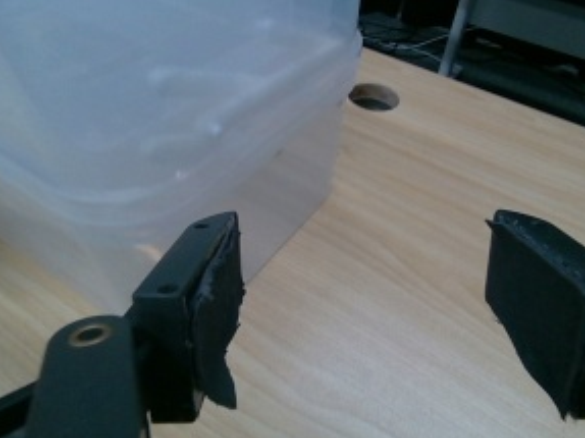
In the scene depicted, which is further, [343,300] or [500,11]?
[500,11]

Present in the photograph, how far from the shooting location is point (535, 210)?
1.039 ft

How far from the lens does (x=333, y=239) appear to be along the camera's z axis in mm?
293

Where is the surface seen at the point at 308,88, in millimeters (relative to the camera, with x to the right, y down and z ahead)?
(9, -68, 229)

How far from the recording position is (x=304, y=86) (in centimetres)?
22.6

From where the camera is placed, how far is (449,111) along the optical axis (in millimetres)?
403

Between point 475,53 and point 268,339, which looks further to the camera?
point 475,53

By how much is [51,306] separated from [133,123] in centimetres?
14.4

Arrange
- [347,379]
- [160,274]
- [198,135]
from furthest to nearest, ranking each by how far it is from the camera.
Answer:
[347,379], [198,135], [160,274]

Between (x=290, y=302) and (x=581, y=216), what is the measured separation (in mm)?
229

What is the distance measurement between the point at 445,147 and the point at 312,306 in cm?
19.5

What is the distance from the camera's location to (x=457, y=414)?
0.22 metres

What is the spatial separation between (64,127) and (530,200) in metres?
0.31

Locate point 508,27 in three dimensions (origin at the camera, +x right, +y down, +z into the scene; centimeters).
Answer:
(74.8, -66.4, 146.0)

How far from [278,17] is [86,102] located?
0.301 feet

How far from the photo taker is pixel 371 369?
0.760 feet

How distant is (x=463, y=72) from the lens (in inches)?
69.09

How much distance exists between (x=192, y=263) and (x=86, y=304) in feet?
0.67

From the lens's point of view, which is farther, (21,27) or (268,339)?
(268,339)

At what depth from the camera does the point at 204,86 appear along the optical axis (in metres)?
0.18

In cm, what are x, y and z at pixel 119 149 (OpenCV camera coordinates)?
(-6.1, -2.5, 16.2)

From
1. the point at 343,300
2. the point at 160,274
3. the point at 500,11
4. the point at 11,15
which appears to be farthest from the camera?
the point at 500,11

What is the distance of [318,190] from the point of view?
0.989 ft
